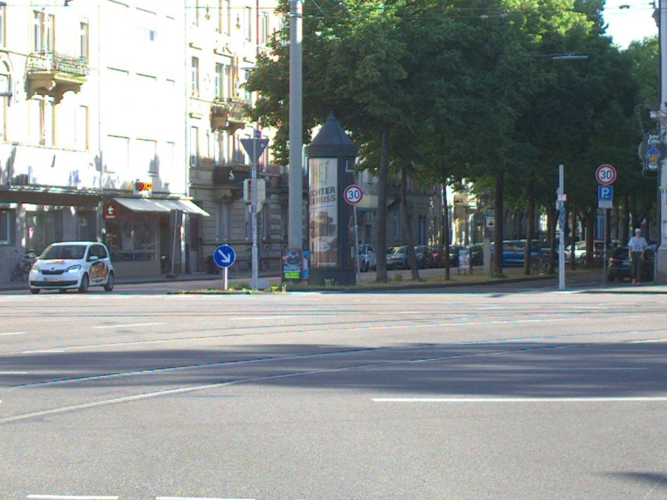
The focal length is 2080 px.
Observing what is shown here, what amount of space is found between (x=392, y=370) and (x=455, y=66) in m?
49.3

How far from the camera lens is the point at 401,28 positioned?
68.1m

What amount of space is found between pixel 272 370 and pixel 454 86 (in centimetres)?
4922

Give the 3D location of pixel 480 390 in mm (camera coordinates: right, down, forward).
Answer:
(1277, 1219, 18086)

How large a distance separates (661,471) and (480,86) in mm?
56998

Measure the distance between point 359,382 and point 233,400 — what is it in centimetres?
220

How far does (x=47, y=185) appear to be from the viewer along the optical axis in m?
77.8

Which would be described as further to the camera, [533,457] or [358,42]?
[358,42]

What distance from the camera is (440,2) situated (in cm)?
6815

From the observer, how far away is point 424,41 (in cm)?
6646

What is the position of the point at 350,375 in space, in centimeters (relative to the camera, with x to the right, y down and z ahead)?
(16, 117, 1933)

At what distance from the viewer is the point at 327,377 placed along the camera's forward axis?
19061 mm

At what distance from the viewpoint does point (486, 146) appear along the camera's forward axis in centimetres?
7988

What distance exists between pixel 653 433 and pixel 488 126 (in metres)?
56.6

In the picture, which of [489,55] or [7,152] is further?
[7,152]

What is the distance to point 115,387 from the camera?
1808 centimetres

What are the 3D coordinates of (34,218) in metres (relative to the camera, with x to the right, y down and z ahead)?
(-11.40, -1.21, 79.02)

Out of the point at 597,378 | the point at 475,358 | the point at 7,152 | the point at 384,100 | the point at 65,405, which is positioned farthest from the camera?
the point at 7,152

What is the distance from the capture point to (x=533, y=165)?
261 ft

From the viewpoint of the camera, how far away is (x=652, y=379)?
19.3 metres

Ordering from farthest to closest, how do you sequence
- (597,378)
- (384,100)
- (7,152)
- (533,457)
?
(7,152), (384,100), (597,378), (533,457)

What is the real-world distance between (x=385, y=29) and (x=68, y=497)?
184 feet

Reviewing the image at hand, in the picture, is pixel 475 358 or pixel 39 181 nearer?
pixel 475 358
